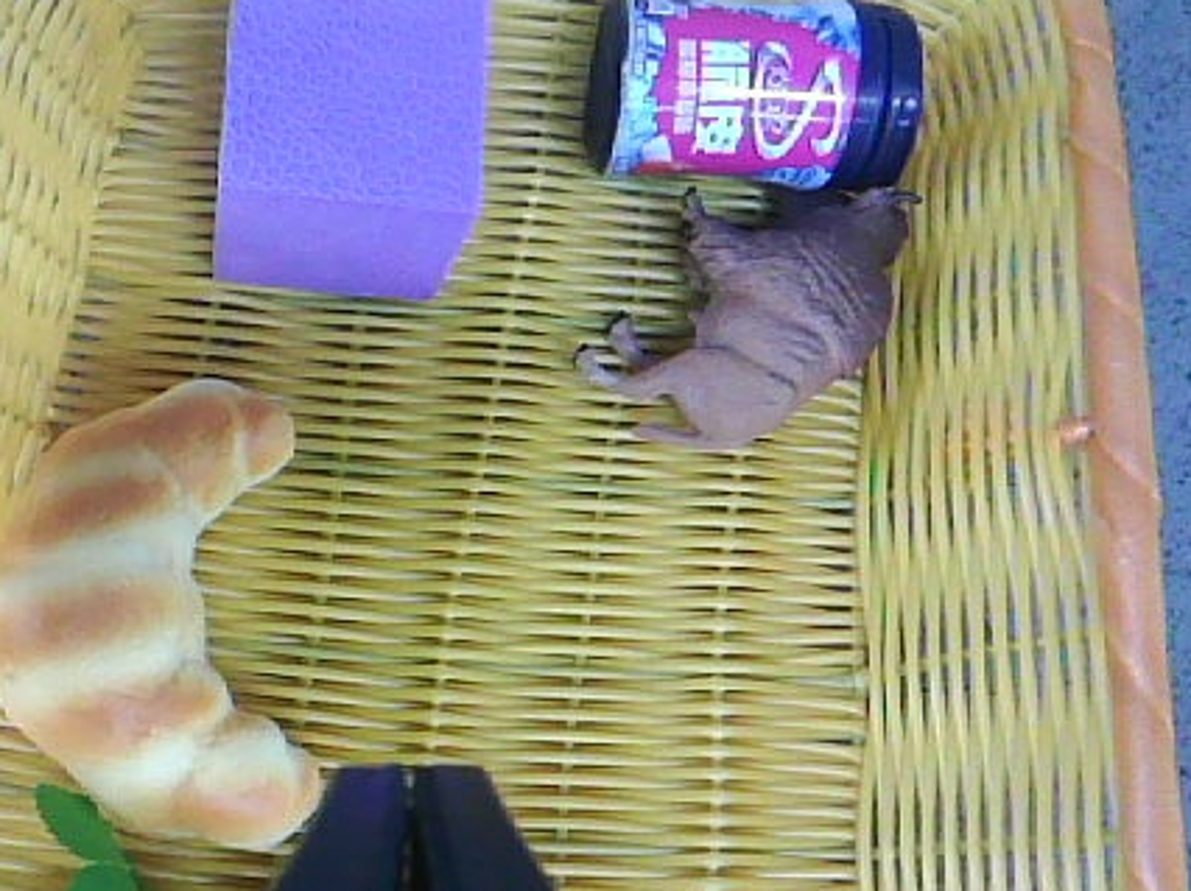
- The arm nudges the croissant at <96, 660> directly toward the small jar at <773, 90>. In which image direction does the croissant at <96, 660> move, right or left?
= right
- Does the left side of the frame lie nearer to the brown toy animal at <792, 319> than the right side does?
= no
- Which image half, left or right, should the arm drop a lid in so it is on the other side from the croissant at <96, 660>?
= right
